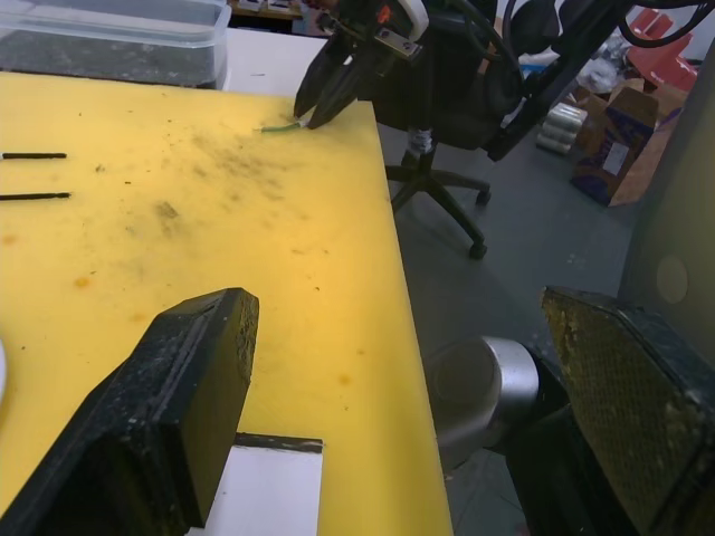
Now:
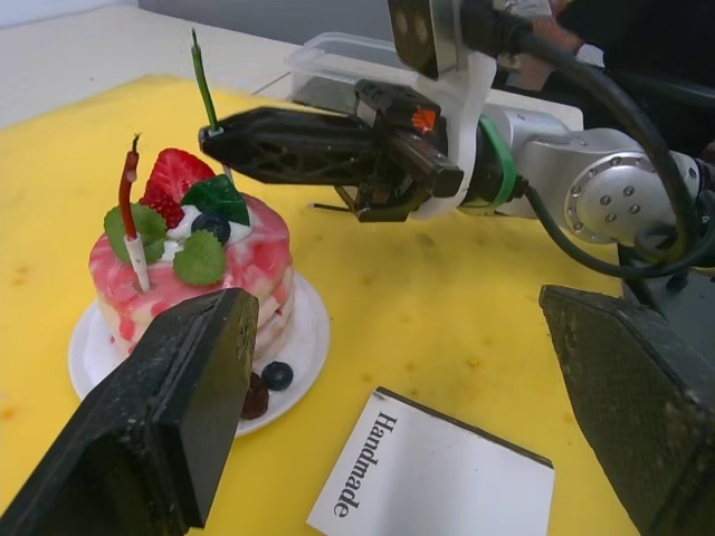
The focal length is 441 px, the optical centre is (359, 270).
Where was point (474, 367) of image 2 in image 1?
hidden
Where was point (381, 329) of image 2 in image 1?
[100, 341]
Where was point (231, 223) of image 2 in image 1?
out of view
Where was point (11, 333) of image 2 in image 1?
out of view
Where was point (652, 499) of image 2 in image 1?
on the gripper
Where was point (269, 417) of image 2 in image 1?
out of view
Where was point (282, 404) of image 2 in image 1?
out of view
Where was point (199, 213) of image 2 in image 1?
out of view
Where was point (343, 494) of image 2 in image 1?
out of view
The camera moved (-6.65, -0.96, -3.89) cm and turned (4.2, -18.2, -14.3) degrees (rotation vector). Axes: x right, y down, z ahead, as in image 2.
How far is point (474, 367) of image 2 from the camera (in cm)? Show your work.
In image 1: hidden, so can't triangulate
Depth by eye ≈ 23.7 cm
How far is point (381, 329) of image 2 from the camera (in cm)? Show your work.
In image 1: (100, 341)
Lens distortion: small
Corrected for the turn = (100, 341) rotated by (-4.2, 18.2, 14.3) degrees = (249, 321)
Parallax in x = 249 - 381 = -132 px
Pixels from centre = 249 - 359 = -110 px
Depth = (focal length · move right - pixels from centre · move ahead) / parallax = (441 · (-6.65) - (-110) · (-3.89)) / (-132) = (-2932.65 - 427.9) / (-132) = -3360.55 / (-132) = 25.5 cm
